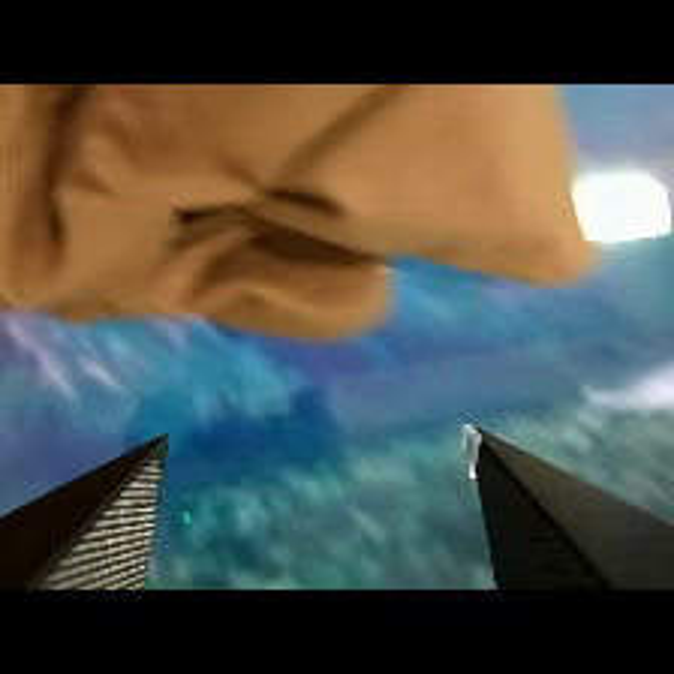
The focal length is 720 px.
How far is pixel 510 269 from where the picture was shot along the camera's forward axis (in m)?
0.289

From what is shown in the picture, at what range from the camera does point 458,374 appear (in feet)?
1.030

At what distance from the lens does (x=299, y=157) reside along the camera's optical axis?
0.818ft

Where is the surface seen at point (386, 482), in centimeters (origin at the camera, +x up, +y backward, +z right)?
(-5.8, -31.0, 3.1)

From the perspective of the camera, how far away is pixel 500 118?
25.0 cm

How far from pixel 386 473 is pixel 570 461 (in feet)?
0.275

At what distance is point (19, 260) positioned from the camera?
0.832 ft

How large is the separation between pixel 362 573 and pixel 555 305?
145 millimetres

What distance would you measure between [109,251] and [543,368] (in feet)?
0.624

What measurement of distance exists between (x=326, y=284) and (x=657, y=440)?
0.563 ft

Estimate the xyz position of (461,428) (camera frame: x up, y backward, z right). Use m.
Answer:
(-0.035, -0.314, 0.064)

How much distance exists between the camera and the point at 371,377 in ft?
1.009

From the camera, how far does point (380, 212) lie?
0.820 feet

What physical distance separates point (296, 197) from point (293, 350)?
7.0cm

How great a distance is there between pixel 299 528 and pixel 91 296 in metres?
0.127

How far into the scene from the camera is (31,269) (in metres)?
0.254

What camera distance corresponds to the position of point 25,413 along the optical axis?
28.7 cm

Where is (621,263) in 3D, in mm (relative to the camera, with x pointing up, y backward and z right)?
(39, -326, 139)
